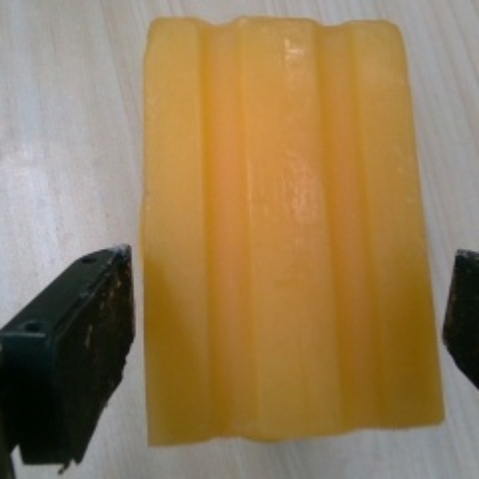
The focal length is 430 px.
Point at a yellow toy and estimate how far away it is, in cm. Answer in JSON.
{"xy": [288, 230], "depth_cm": 10.7}
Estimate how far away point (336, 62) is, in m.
0.114
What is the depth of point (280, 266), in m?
0.106
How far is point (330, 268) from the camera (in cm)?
10.7
